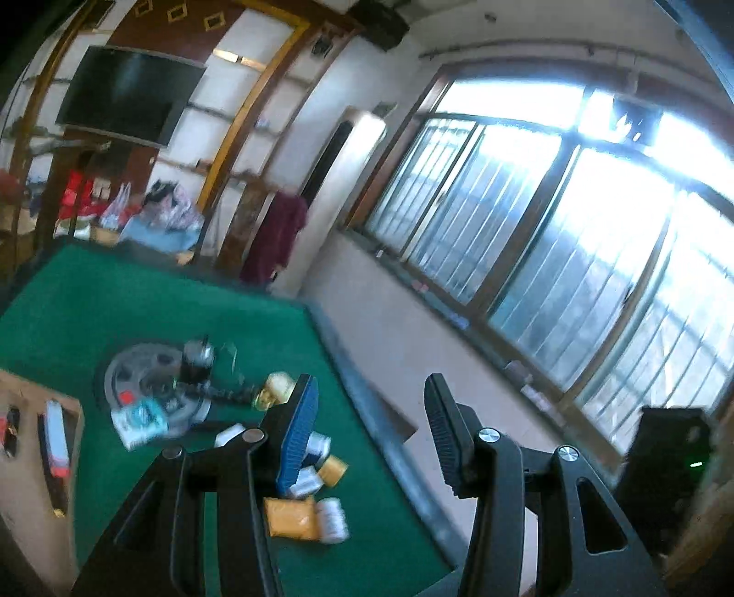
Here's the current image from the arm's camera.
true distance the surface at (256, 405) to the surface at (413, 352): 3.4 feet.
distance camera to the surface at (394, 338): 5.0 feet.
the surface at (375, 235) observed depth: 6.5 feet.
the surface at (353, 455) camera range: 1.5 feet.
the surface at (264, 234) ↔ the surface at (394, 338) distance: 2.8 feet.
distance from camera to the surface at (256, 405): 1.5 feet.
